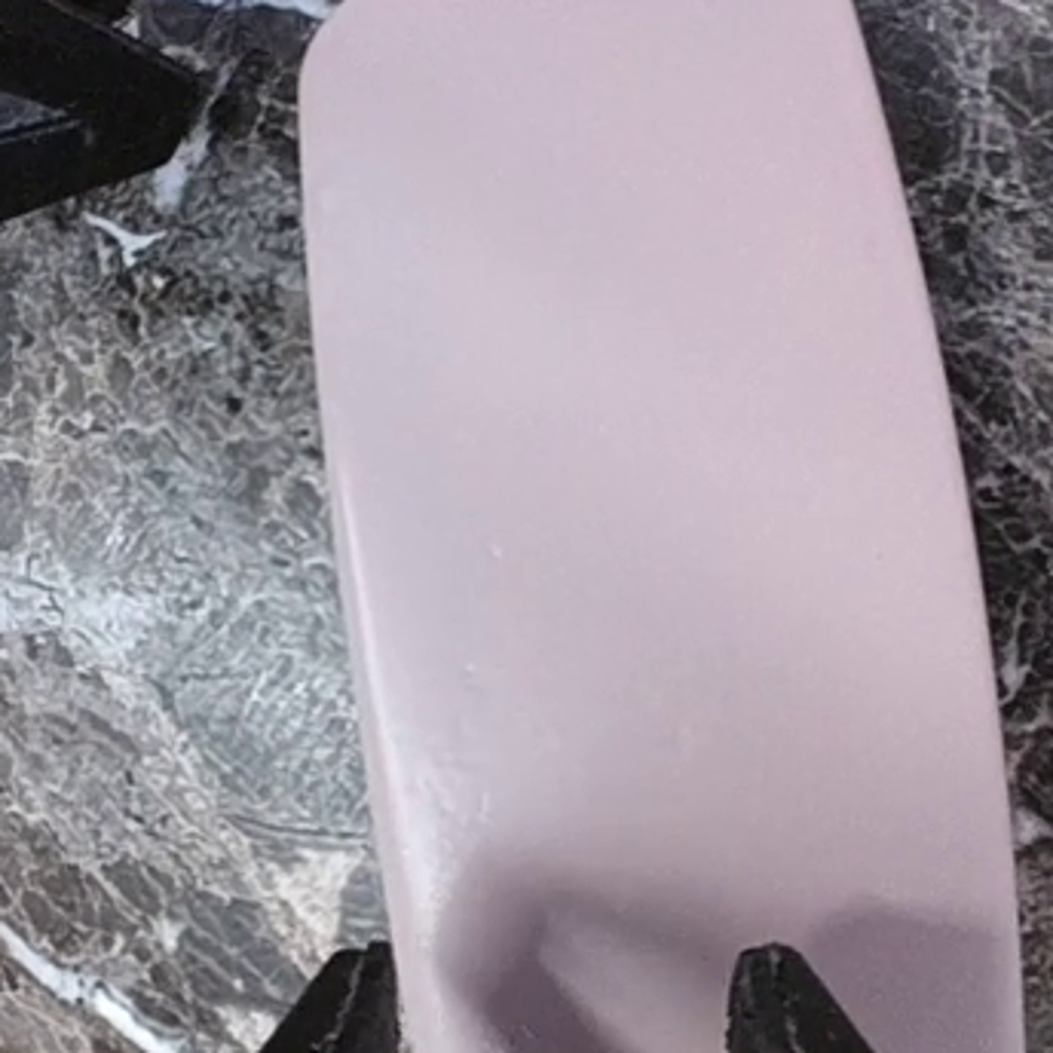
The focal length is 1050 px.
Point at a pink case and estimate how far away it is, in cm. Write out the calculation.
Position in the image: (659, 546)
Edge pixels: (346, 608), (968, 524)
Apparent size = √((968 - 346)² + (608 - 524)²) = 628 px
Real size ≈ 6.6 cm
Depth = focal length × real size / apparent size = 1050 × 6.6 / 628 = 11.0 cm
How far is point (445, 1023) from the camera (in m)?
0.105
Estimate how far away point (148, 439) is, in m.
0.157
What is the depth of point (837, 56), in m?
0.107
